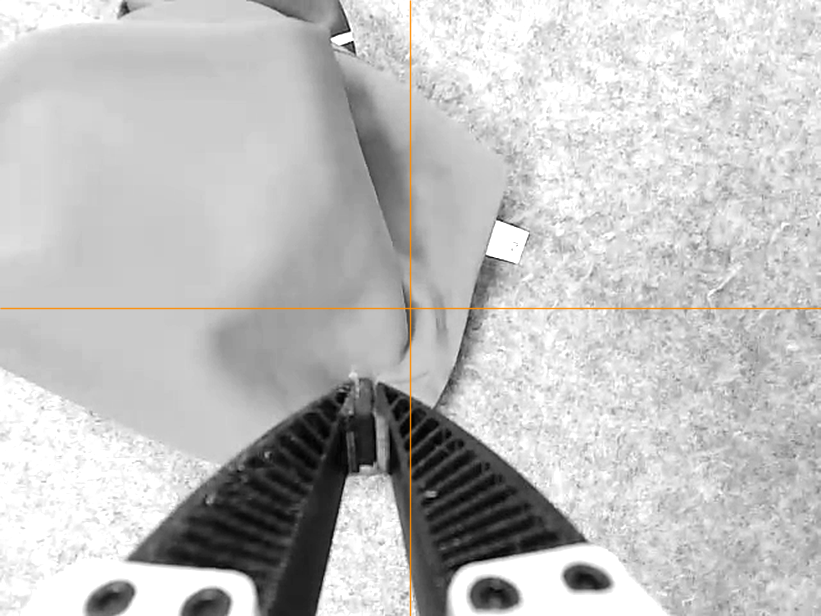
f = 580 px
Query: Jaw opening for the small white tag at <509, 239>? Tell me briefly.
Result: Close to 0.015m.
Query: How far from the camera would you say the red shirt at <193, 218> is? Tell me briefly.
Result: Estimated at 0.186m.
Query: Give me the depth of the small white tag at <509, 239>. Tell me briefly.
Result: Somewhere near 0.247m.
